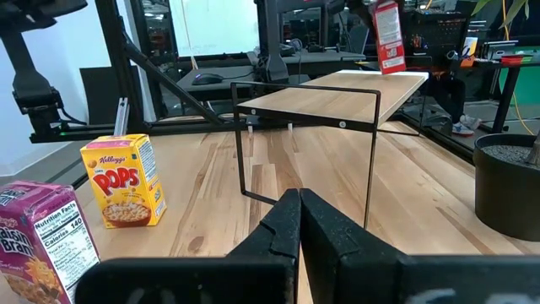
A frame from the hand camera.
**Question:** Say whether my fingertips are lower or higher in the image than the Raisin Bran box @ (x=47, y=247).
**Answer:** In the image, the fingertips appear higher than the Raisin Bran box @ (x=47, y=247).

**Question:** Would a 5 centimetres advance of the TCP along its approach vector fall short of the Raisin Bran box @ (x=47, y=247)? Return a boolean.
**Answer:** True

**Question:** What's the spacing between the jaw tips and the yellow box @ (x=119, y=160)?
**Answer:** My estimate: 311 millimetres.

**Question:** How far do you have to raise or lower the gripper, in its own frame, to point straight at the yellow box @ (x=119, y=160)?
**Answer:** The up/down move of the end effector in its own frame that lines it up with the yellow box @ (x=119, y=160) is 73 millimetres down.

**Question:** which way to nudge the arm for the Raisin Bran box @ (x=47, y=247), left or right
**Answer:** For the Raisin Bran box @ (x=47, y=247), it's left.

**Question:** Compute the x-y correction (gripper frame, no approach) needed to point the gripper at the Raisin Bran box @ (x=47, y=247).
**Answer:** Move 203 millimetres to the left and 100 millimetres down.

